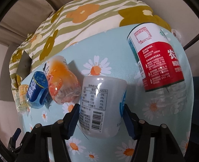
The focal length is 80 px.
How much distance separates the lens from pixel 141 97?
121 millimetres

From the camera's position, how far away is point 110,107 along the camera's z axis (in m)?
0.081

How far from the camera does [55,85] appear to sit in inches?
4.45

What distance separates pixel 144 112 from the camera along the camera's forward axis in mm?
116

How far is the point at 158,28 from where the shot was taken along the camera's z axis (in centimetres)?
7.3

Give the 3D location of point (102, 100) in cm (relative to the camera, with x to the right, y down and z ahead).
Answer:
(0.3, 1.9, 8.1)

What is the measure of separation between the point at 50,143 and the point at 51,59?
268 mm

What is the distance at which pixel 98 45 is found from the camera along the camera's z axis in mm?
165

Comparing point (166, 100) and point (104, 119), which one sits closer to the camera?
point (104, 119)

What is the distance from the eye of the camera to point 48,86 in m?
0.121

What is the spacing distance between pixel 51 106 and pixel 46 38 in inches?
29.81

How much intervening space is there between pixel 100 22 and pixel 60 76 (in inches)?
12.20

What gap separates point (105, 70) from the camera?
151 mm

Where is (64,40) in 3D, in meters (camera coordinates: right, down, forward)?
(-0.224, -0.262, 0.443)

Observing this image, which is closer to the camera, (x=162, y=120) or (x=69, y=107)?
(x=162, y=120)

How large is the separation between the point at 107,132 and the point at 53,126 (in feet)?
0.192

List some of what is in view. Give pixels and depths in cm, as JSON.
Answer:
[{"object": "white cup", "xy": [102, 100], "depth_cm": 8.1}, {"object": "red-labelled cup", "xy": [159, 60], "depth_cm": 6.9}]
